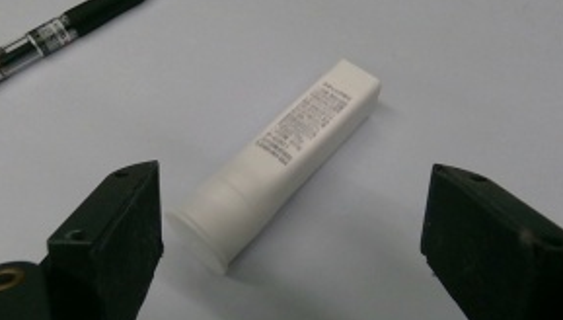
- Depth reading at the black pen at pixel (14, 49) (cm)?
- ~17.5 cm
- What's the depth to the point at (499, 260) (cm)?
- ~7.6 cm
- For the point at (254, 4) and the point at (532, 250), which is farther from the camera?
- the point at (254, 4)
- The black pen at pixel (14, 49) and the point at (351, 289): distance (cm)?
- ~16.9 cm
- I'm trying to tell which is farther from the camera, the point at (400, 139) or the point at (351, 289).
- the point at (400, 139)
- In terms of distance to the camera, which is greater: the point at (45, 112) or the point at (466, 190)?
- the point at (45, 112)
